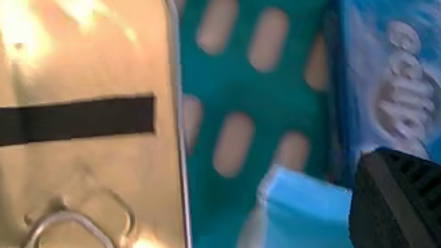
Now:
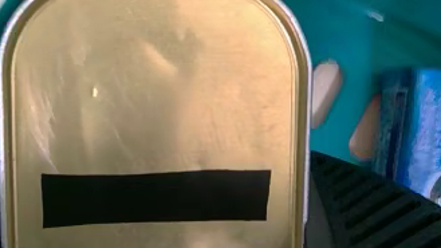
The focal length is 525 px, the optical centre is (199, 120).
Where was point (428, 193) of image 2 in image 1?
[371, 99]
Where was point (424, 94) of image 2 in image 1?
[350, 12]
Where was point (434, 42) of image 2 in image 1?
out of view
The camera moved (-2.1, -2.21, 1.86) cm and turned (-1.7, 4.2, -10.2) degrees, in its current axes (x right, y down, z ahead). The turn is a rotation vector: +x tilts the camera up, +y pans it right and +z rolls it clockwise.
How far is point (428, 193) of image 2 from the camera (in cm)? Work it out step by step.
Same point in image 1: (371, 99)
Lens distortion: small
With the camera's turn undone = (371, 99) rotated by (1.7, -4.2, 10.2) degrees = (332, 111)
Disparity in x = 332 - 428 = -96 px
Pixels from centre = 332 - 199 = 133 px
Depth = (focal length · move right - pixels from centre · move ahead) / disparity = (525 · (-2.1) - 133 · 1.86) / (-96) = (-1102.5 - 247.38) / (-96) = -1349.88 / (-96) = 14.1 cm
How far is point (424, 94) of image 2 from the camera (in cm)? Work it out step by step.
Same point in image 1: (350, 12)
Lens distortion: small
With the camera's turn undone = (350, 12) rotated by (1.7, -4.2, 10.2) degrees = (328, 23)
Disparity in x = 328 - 424 = -96 px
Pixels from centre = 328 - 199 = 129 px
Depth = (focal length · move right - pixels from centre · move ahead) / disparity = (525 · (-2.1) - 129 · 1.86) / (-96) = (-1102.5 - 239.94) / (-96) = -1342.44 / (-96) = 14.0 cm
